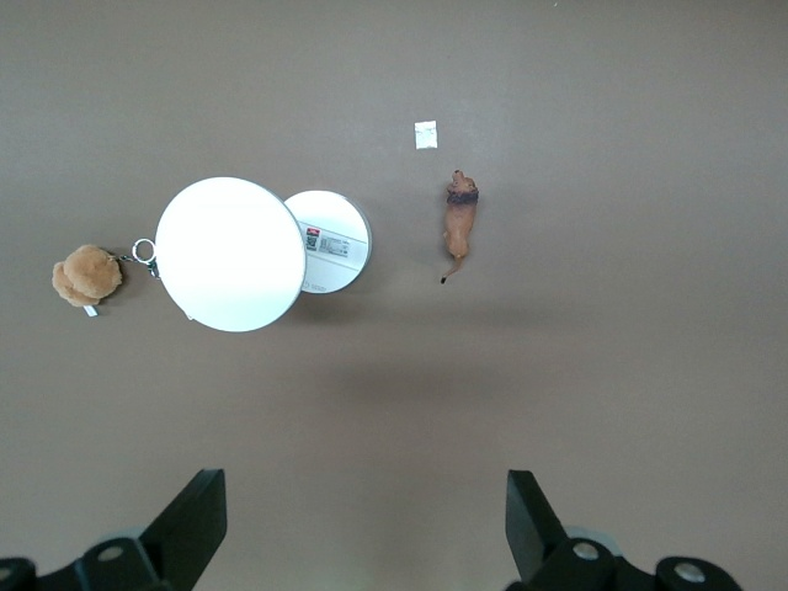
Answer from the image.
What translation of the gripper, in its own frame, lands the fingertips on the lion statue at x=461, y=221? 77 mm to the right / 117 mm up / 359 mm forward
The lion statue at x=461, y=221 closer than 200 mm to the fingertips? Nope
